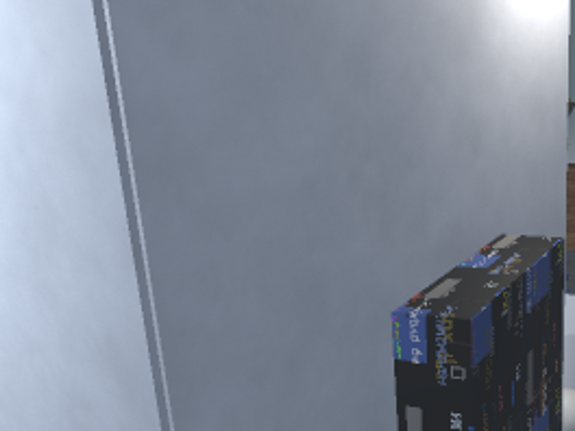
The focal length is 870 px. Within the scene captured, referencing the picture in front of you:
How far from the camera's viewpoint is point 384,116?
607 millimetres

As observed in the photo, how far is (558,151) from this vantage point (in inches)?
31.03

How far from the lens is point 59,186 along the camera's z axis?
509 mm

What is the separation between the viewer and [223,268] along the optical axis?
514 millimetres

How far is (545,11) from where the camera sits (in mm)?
746
